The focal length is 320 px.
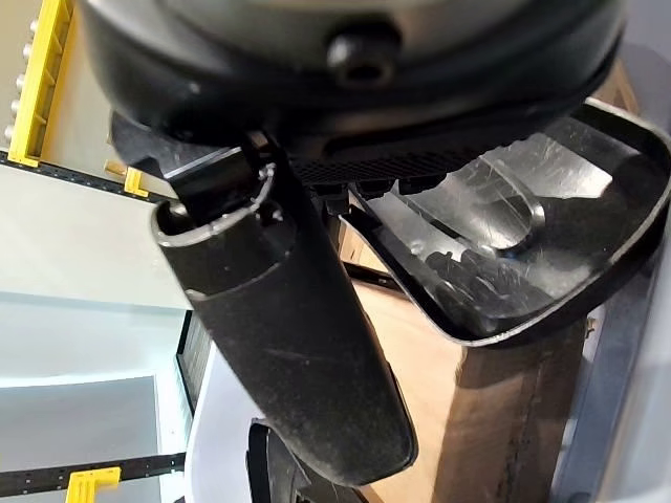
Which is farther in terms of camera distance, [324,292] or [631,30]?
[631,30]

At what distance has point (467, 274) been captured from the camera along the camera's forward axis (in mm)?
194

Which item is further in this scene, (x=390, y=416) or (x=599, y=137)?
(x=599, y=137)

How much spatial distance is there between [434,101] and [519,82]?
0.042ft

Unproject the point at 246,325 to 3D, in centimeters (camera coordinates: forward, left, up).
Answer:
(6.2, 1.7, -1.2)

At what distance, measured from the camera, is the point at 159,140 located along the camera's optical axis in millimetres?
56

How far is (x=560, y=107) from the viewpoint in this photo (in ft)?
0.179

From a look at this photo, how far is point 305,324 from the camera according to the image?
65 mm

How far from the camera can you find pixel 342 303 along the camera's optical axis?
0.069 metres

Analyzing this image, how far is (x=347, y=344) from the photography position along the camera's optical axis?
70 millimetres

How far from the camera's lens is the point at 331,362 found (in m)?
0.069

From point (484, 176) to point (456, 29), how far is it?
164 millimetres

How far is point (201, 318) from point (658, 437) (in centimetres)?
13.5

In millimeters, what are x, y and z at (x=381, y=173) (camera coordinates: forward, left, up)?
(73, -11, 21)

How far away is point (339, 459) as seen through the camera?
0.080 metres

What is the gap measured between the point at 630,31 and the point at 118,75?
0.246 meters

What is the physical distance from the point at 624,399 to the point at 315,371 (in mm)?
108

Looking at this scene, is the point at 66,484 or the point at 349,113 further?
the point at 66,484

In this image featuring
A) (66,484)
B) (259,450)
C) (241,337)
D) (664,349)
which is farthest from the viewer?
(66,484)

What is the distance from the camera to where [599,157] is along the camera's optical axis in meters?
0.150

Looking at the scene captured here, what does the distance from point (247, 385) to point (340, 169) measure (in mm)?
51

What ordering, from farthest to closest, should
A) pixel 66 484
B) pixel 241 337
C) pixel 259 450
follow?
pixel 66 484 > pixel 259 450 > pixel 241 337

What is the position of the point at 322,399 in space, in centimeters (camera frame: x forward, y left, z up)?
(7.2, 0.3, -3.1)
